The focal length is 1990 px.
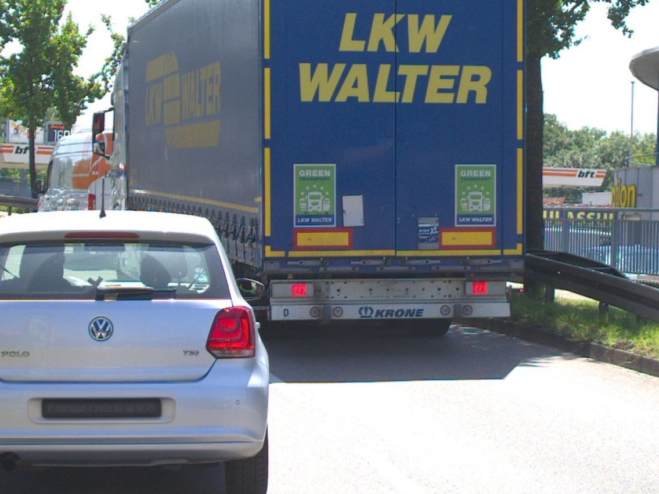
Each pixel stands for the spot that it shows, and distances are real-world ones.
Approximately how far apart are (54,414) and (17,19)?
1978 inches

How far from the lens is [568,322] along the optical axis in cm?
2087

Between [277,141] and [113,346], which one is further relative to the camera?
[277,141]

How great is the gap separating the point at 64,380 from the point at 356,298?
31.9 feet

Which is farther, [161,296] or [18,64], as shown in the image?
[18,64]

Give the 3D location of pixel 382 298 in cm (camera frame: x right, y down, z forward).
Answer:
(50, 48, 1882)

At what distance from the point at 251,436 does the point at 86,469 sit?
79 centimetres

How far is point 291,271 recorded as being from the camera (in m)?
18.5

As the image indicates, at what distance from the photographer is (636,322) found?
767 inches

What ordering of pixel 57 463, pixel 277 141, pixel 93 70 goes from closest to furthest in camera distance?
pixel 57 463, pixel 277 141, pixel 93 70

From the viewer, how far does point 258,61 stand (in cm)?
1979

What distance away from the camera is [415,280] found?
21.2 meters

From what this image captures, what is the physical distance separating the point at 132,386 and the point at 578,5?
1541cm

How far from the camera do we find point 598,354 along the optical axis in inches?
755

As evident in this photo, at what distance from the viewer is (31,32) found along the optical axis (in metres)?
58.8

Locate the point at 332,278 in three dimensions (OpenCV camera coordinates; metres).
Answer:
(0.03, 0.30, 18.97)

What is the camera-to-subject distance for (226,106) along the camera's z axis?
2208 cm

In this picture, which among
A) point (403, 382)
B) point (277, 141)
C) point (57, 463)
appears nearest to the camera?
point (57, 463)

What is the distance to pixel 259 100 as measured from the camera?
19.7 meters

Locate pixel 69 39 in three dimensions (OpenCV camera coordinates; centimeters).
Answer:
(-764, -605, 5828)

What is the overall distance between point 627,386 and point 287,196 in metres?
3.86

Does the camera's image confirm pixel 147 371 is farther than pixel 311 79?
No

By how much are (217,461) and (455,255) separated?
967cm
